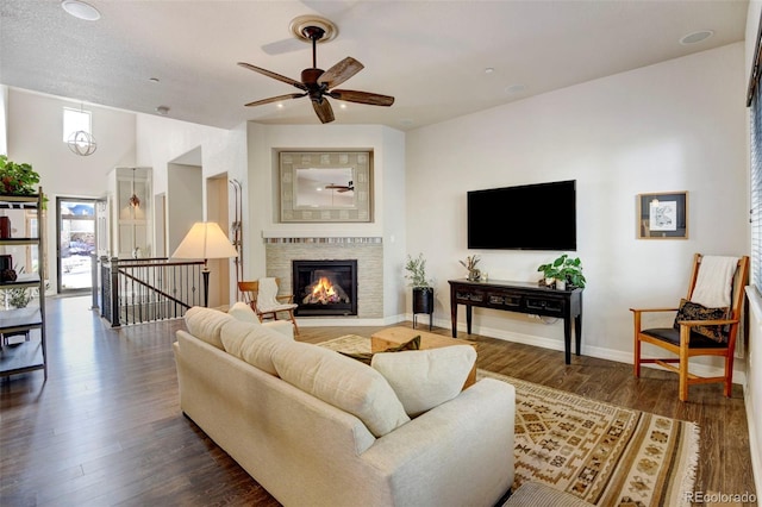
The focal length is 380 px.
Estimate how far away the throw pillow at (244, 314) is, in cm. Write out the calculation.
Edge pixels: (230, 307), (260, 322)
Physical size ≈ 24.9 cm
Size in the image = sqrt((260 - 230)^2 + (322 - 307)^2) = 34 px
Distance from the camera = focal length * physical size / size in the image = 380 * 24.9 / 34 = 278.3 cm
